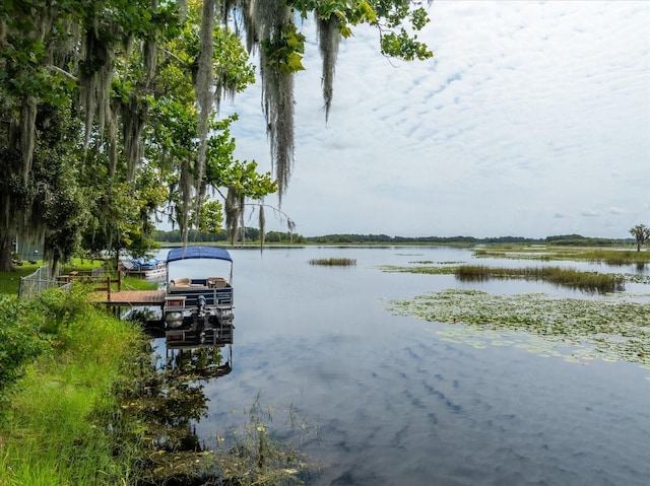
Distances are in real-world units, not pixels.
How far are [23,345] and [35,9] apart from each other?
14.7ft

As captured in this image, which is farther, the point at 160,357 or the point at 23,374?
the point at 160,357

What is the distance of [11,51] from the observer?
18.5 ft

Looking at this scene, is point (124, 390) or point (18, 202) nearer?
point (124, 390)

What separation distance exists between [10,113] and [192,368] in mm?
7231

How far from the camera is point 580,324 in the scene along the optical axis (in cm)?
1602

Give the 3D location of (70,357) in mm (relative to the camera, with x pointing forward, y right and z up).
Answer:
(9227, -5501, -2482)

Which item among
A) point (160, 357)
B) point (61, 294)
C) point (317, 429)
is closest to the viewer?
point (317, 429)

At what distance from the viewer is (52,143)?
11.5m

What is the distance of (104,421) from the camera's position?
7117 mm

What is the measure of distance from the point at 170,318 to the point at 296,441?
924 centimetres

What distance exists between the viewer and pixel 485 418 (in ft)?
27.2

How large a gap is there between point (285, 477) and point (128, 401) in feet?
13.6

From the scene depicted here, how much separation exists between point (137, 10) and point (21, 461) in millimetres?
5666

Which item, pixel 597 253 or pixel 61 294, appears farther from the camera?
pixel 597 253

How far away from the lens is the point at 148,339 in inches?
570

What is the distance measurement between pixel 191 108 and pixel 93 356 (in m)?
7.03

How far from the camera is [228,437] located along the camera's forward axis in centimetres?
709

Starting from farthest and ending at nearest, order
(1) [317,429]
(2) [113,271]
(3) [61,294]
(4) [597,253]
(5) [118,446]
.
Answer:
(4) [597,253]
(2) [113,271]
(3) [61,294]
(1) [317,429]
(5) [118,446]

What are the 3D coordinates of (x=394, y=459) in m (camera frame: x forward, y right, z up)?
(6.77, 1.10, -3.43)

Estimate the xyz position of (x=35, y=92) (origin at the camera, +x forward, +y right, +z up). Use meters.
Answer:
(6.15, -4.18, 2.17)

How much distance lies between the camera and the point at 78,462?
17.8 feet

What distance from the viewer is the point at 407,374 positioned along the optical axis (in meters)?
11.2
